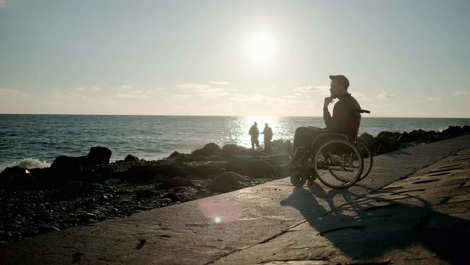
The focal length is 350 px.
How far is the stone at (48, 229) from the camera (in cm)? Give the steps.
Edges: (37, 229), (60, 229)
True size ≈ 24.5 cm
Apparent size = 60 − 37 = 23 px
Depth = focal length × true size / apparent size = 350 × 24.5 / 23 = 372.8 cm
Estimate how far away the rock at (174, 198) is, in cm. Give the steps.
Edges: (167, 193), (182, 201)
True size ≈ 27.0 cm
Apparent size = √((182 − 167)² + (201 − 193)²) = 17 px
Depth = focal length × true size / apparent size = 350 × 27.0 / 17 = 555.9 cm
